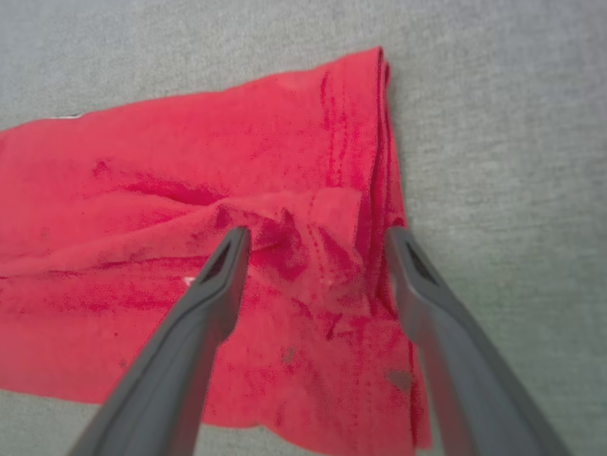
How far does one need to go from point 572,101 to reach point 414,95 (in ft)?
0.16

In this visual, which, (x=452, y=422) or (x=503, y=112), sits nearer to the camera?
(x=452, y=422)

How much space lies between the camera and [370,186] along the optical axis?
0.11m

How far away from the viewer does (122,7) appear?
0.648 feet

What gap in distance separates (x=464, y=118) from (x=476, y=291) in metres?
0.06

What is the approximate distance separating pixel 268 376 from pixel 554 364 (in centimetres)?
9.2

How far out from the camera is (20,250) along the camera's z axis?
0.18 m

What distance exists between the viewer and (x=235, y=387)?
134 millimetres

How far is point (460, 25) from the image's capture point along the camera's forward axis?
0.12 m

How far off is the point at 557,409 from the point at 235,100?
150 mm

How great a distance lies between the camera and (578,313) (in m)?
0.10

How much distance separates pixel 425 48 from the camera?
0.397ft

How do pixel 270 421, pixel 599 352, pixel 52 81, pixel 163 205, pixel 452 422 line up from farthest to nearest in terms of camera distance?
pixel 52 81 > pixel 163 205 > pixel 270 421 > pixel 599 352 > pixel 452 422

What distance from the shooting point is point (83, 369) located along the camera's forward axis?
161mm

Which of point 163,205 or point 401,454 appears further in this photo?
point 163,205

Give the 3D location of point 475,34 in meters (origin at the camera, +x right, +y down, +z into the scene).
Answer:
(0.060, -0.067, 0.115)

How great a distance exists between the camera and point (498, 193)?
0.352ft

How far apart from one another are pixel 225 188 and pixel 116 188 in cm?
6.2

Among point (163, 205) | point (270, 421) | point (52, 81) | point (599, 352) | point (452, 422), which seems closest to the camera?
point (452, 422)

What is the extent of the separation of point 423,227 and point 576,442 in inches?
2.95

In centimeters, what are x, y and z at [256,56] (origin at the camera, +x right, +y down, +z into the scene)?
(-2.0, -7.4, 14.8)

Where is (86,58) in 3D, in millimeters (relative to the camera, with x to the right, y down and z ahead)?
(-126, -99, 198)

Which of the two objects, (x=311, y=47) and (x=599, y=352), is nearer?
(x=599, y=352)
